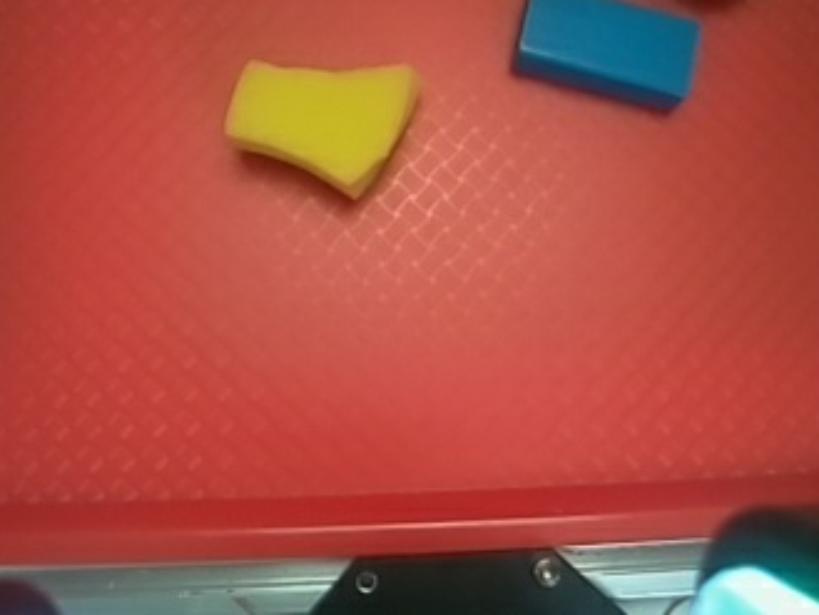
Question: Approaching the blue rectangular block at (606, 43) to sweep it over to the yellow foam sponge: come at it from the right or left, in camera terms?
Answer: right

Question: If this image were projected onto a thin screen and watched from behind the screen, would the blue rectangular block at (606, 43) appear to the left or right of the yellow foam sponge?
Answer: left

